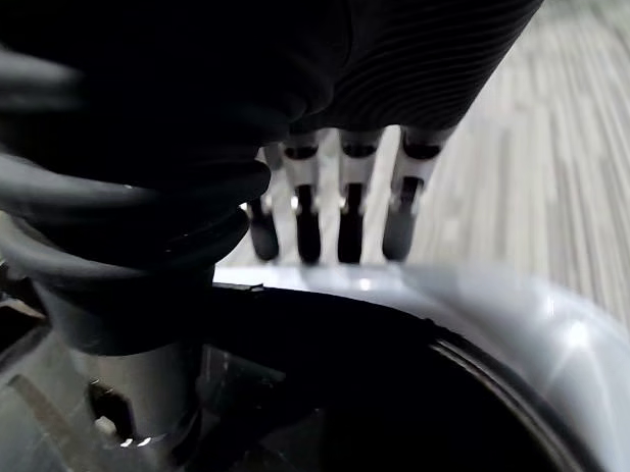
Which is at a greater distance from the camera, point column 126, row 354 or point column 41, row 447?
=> Point column 41, row 447
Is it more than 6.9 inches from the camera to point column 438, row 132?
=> No
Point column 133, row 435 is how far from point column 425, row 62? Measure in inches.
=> ~4.5 inches
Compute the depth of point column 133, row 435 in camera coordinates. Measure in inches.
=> ~2.9 inches
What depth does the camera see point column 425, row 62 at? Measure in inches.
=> ~2.9 inches
